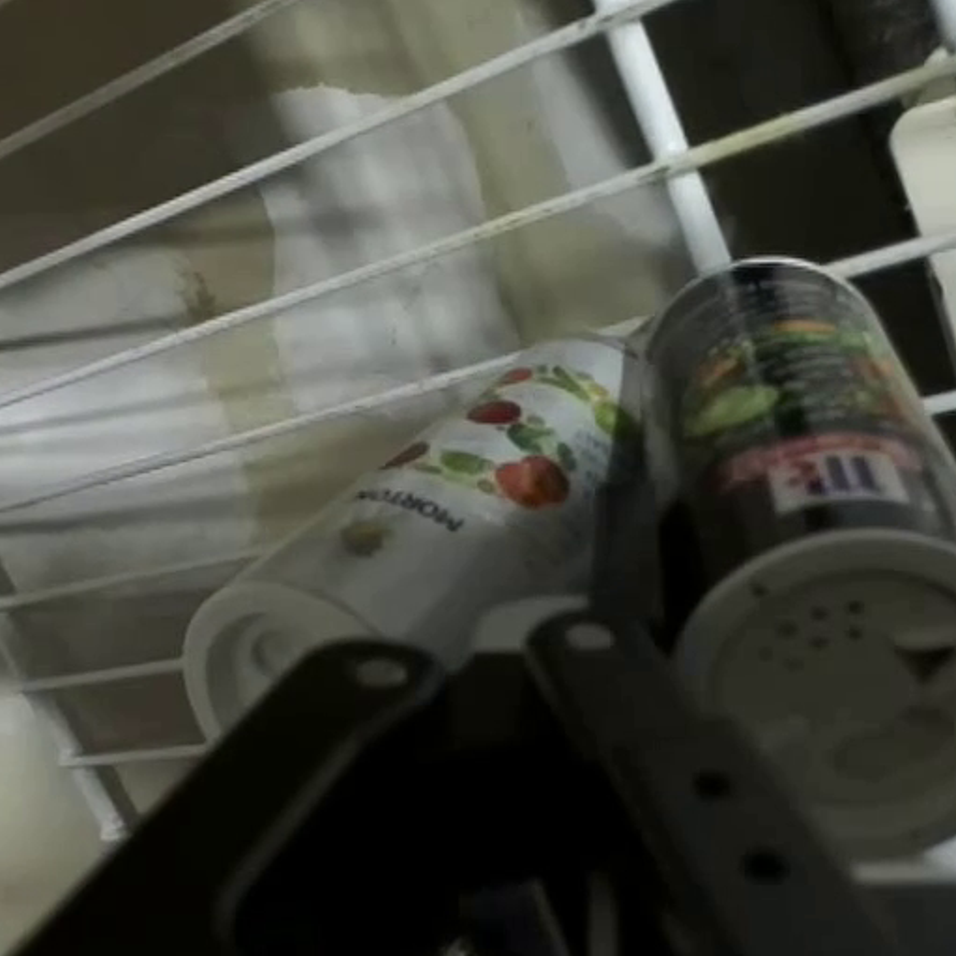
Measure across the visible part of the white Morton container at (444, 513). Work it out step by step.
Real size ≈ 7.5 cm
Opposite edges: (199, 725), (619, 427)
Apparent size = sqrt((619 - 199)^2 + (725 - 427)^2) = 515 px
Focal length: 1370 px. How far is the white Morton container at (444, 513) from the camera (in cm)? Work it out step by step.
Depth = focal length * real size / apparent size = 1370 * 7.5 / 515 = 20.0 cm
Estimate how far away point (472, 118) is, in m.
0.643
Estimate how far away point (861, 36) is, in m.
0.454
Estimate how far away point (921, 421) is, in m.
0.172
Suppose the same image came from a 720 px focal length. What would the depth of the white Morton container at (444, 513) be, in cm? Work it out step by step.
Depth = focal length * real size / apparent size = 720 * 7.5 / 515 = 10.5 cm
